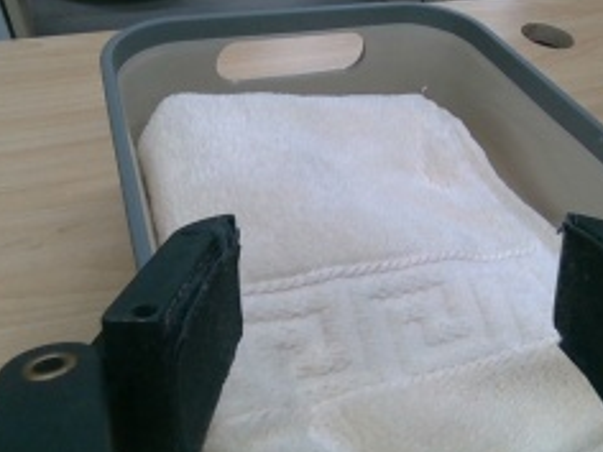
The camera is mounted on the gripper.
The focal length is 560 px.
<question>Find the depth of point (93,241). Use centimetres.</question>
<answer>28.6 centimetres.</answer>
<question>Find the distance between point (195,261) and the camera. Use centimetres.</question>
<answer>8.4 centimetres.</answer>
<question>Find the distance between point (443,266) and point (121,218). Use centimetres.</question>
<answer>17.8 centimetres.</answer>
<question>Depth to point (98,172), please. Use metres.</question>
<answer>0.323 metres.</answer>
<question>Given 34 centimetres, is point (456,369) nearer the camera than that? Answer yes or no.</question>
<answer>Yes.</answer>
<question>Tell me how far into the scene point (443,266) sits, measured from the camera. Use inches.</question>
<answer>7.8 inches.</answer>
